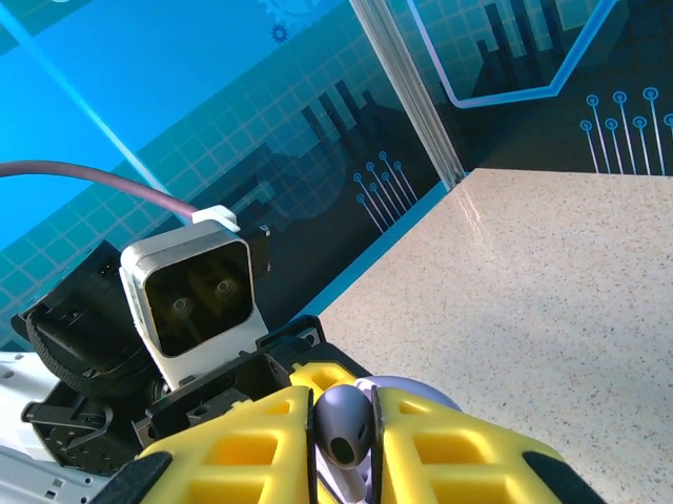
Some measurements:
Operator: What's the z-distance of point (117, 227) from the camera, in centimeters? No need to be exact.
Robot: 66
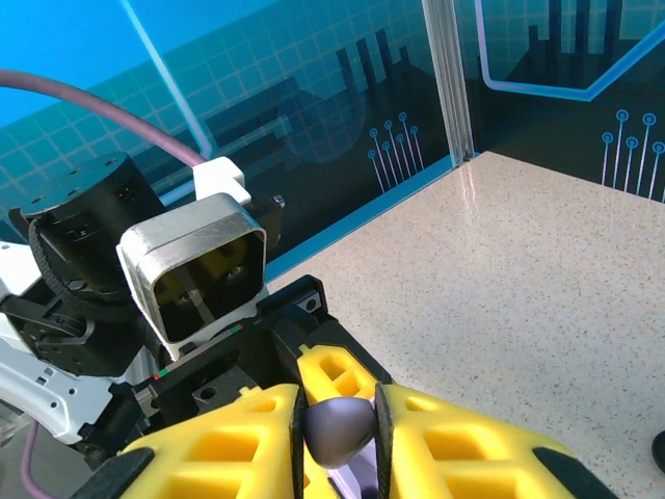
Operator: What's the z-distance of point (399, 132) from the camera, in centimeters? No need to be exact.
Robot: 86
